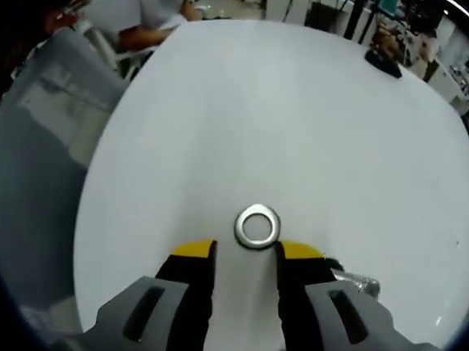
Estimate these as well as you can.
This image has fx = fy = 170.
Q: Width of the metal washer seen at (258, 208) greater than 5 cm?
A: no
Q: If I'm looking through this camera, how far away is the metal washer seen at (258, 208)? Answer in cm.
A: 13 cm
